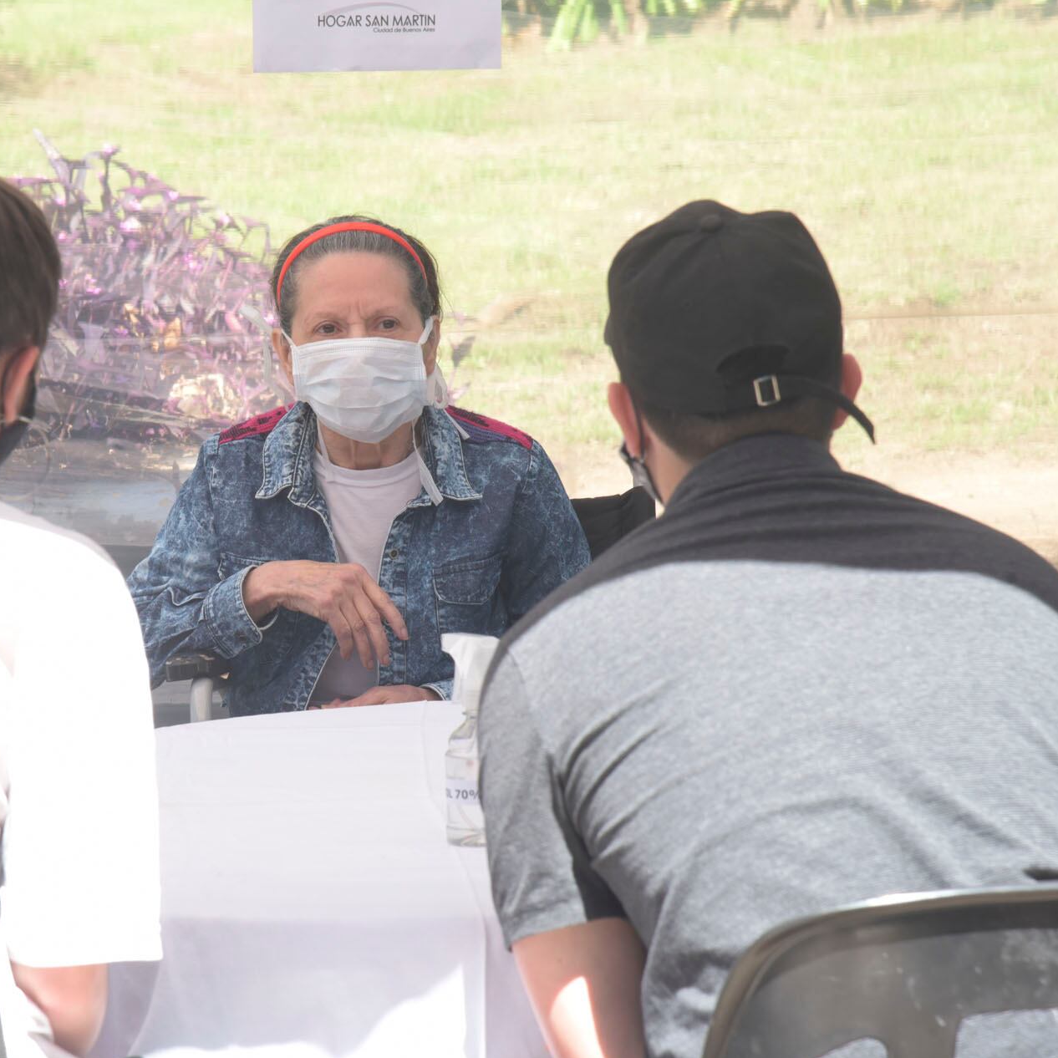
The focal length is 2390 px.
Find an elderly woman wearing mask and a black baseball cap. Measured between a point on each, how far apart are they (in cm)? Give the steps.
Elderly woman wearing mask: pixel (353, 501), depth ≈ 272.2 cm
Black baseball cap: pixel (724, 314), depth ≈ 169.2 cm
Difference in the image plane ≈ 26.2 cm
Depth difference = 272.2 − 169.2 = 103.0 cm
Total distance = √(difference in the image plane² + depth difference²) = √(26.2² + 103.0²) = 106.3 cm
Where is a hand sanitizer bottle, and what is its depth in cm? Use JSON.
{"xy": [465, 737], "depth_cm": 197.4}
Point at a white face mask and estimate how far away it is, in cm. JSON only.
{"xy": [363, 383], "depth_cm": 264.9}
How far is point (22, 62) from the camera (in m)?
3.293
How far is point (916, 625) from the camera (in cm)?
161.3
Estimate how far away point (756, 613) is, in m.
1.618
